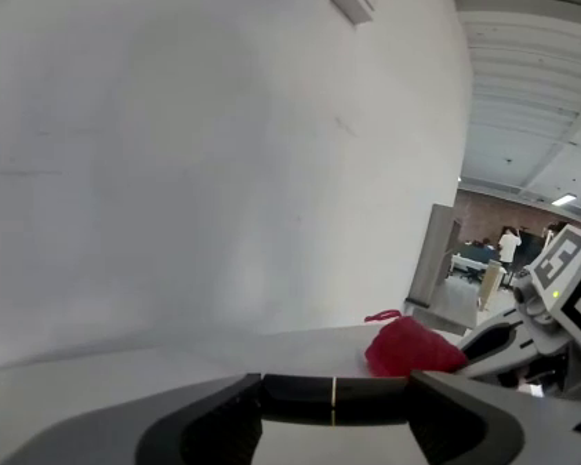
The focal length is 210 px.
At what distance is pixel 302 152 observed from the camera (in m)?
0.34

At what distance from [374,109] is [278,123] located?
0.920 feet

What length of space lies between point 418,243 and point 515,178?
454.4 centimetres

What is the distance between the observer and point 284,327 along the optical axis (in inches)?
15.52

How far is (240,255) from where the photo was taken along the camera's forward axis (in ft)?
0.99

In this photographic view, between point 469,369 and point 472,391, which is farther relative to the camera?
point 469,369

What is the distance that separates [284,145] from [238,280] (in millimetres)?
210

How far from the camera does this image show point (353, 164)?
433mm

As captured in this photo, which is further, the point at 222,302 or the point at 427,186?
the point at 427,186

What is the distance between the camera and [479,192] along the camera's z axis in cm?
382.0

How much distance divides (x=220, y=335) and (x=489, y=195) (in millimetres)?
5964

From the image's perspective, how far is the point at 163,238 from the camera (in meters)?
0.23

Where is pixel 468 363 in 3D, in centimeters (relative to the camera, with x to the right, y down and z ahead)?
(16.3, 11.7, 12.3)

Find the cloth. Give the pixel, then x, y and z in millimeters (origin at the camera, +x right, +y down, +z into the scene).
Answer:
(410, 345), at (126, 119, 176)

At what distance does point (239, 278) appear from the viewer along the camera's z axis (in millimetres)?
305

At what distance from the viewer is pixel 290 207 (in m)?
0.35

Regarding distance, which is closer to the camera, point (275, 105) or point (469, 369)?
point (469, 369)

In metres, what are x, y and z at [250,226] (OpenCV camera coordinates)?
(-0.057, -0.008, 0.303)
